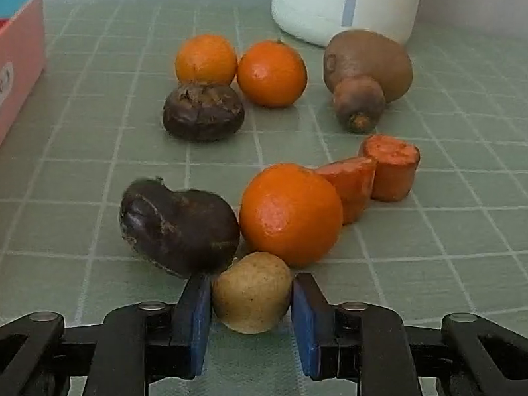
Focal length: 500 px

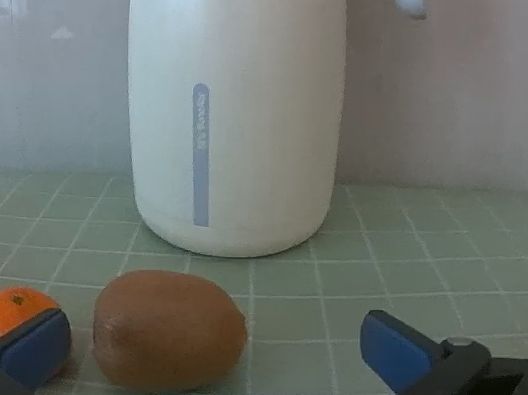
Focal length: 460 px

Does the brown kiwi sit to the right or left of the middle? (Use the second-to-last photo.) right
